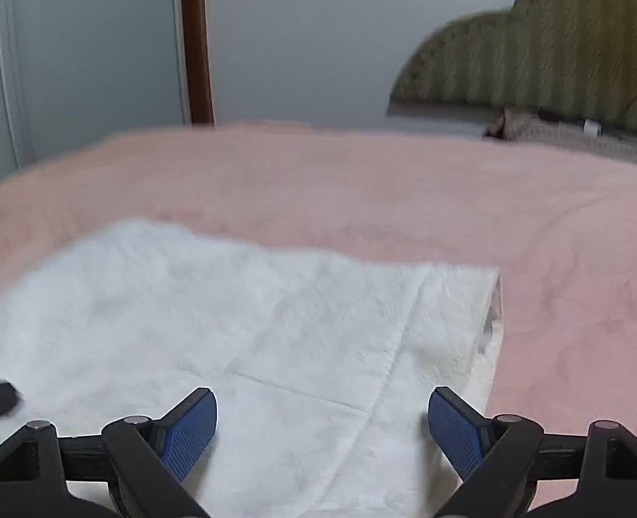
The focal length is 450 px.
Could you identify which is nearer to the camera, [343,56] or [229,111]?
[343,56]

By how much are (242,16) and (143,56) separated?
40.8cm

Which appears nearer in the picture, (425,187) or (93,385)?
(93,385)

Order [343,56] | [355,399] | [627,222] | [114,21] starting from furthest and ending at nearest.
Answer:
[343,56] → [114,21] → [627,222] → [355,399]

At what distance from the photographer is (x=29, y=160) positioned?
1019mm

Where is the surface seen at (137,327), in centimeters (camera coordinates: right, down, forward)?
(-10.0, 3.7, 23.2)

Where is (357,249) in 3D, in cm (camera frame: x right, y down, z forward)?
(3.2, -0.8, 37.0)

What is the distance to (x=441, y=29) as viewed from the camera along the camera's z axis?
50.46 inches

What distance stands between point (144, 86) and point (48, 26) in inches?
18.69

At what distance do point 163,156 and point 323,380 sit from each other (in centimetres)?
59.6

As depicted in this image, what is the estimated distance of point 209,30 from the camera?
5.224 feet

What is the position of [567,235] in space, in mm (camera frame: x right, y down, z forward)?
(238, -26, 383)

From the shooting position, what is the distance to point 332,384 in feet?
0.597

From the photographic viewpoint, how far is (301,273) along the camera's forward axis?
0.241 metres

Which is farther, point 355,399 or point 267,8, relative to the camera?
point 267,8

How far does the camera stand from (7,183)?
2.022 feet

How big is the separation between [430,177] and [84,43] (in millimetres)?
1184

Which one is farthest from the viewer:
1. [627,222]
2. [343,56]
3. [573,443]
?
[343,56]

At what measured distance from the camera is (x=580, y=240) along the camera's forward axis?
375mm

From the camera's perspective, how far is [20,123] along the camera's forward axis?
96.8cm

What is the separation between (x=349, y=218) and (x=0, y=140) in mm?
1017

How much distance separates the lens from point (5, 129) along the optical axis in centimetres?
92.6

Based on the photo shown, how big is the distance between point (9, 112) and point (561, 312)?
4.080ft
